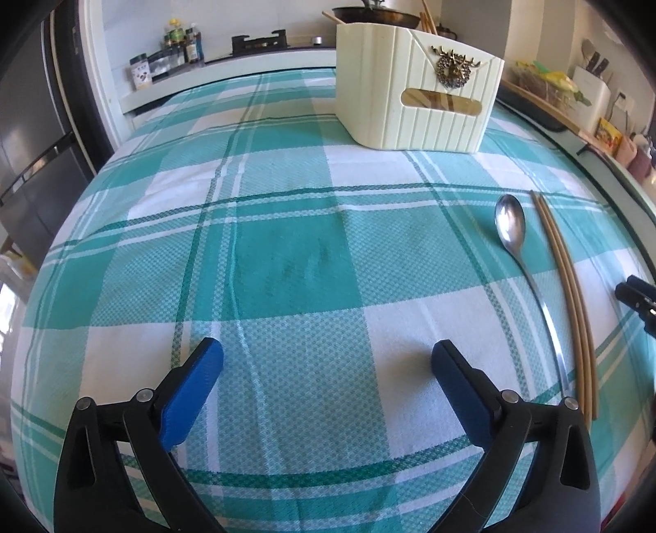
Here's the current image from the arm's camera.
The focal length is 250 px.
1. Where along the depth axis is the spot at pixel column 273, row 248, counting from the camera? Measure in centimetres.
About 14.8 cm.
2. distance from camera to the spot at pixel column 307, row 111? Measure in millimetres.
About 290 mm.
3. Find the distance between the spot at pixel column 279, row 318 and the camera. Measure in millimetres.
About 122 mm.
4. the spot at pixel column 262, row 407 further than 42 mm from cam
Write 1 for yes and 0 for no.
1
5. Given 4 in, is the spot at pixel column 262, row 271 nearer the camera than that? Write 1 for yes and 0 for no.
0
